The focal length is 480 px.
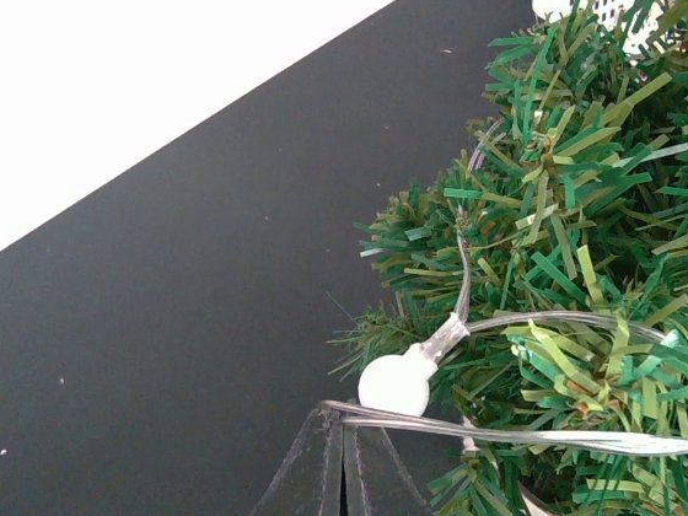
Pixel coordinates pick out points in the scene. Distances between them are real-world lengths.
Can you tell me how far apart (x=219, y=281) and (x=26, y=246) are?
0.714ft

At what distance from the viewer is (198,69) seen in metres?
0.517

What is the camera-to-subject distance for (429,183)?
441 millimetres

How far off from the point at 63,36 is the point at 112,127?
0.304 ft

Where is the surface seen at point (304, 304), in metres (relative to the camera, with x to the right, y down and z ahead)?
(-0.031, 0.036, 0.381)

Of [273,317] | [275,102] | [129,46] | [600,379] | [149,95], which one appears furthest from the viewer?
[275,102]

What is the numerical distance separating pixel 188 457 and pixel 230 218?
0.216 meters

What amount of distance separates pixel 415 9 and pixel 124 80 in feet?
1.253

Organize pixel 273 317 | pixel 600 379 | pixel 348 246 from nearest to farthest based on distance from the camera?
pixel 600 379, pixel 273 317, pixel 348 246

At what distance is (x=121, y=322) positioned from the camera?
39.7cm

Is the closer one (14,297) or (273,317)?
(273,317)

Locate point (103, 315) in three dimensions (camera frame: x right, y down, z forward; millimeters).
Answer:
(-203, 48, 404)

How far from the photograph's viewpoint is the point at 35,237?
47.5 centimetres

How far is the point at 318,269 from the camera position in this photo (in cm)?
40.0

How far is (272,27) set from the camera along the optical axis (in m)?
0.553

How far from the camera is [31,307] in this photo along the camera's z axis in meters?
0.421

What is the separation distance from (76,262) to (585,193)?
456mm

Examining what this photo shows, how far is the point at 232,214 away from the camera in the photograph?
45.4cm

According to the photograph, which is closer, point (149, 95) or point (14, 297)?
point (14, 297)

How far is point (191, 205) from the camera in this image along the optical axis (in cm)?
47.0

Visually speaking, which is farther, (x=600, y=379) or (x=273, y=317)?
(x=273, y=317)

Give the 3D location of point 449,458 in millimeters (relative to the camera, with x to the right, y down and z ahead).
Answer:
(65, 123, 293)

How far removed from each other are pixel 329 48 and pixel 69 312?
426mm
